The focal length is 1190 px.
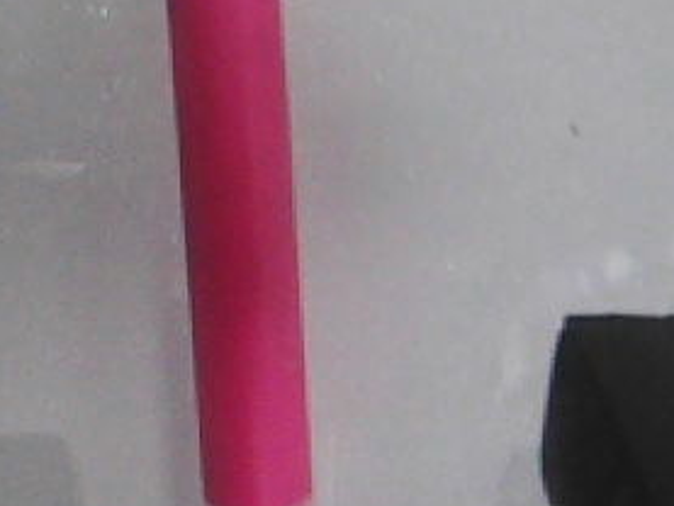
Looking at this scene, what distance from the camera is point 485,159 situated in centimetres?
17.5

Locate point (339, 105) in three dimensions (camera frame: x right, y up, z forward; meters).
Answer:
(0.000, 0.021, 0.173)

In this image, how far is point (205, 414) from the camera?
17.0 cm

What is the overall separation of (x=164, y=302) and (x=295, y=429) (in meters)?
0.026

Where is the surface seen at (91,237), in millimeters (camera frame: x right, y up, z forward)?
(-36, 2, 173)

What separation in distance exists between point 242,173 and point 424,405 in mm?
45

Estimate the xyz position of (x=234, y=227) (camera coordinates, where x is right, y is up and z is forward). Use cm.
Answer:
(-1.4, 0.3, 16.3)

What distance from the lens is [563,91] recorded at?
17.4 centimetres

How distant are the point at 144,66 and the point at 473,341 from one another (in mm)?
63

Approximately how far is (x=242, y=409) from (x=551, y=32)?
0.228 ft

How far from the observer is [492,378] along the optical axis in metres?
0.180

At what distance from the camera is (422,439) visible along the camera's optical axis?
18.0 cm

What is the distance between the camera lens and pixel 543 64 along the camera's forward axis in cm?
17.4

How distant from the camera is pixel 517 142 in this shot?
0.175 m

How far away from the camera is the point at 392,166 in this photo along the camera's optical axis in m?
0.175

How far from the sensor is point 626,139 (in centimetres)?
17.6

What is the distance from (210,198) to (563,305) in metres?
0.054
